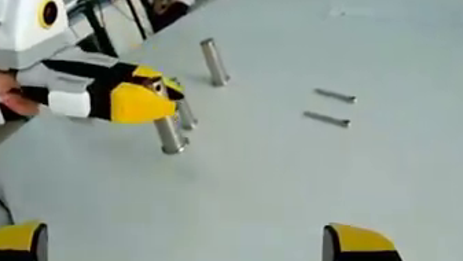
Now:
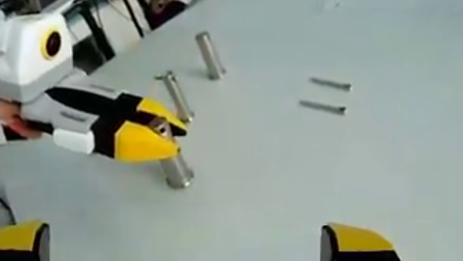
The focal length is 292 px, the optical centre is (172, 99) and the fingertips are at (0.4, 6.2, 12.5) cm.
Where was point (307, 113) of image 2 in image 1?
[311, 124]
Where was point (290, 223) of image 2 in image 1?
[292, 228]
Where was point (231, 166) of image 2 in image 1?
[233, 175]
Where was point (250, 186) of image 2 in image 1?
[252, 195]
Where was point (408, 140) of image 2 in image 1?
[412, 155]
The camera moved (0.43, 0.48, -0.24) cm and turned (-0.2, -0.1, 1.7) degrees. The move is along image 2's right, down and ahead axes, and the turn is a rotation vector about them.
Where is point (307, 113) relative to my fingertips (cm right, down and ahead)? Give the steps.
Match in image 1: (311, 124)
Lens distortion: too large to triangulate
Depth by eye ≈ 26.5 cm
Right of the camera ≈ 13.3 cm
Down from the camera ≈ 1.3 cm
From the fingertips = (right, down, depth) − fingertips = (13.3, 1.3, 26.5) − (0.4, 6.2, 12.5) = (12.9, -4.9, 14.0) cm
Would closing now pinch that exact spot? no
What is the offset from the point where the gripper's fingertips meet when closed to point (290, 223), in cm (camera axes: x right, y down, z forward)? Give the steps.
Match in image 1: (292, 228)
Lens distortion: too large to triangulate
Depth by eye ≈ 17.7 cm
Right of the camera ≈ 8.2 cm
Down from the camera ≈ 8.5 cm
From the fingertips = (right, down, depth) − fingertips = (8.2, 8.5, 17.7) − (0.4, 6.2, 12.5) = (7.8, 2.3, 5.2) cm
Would closing now pinch that exact spot? no
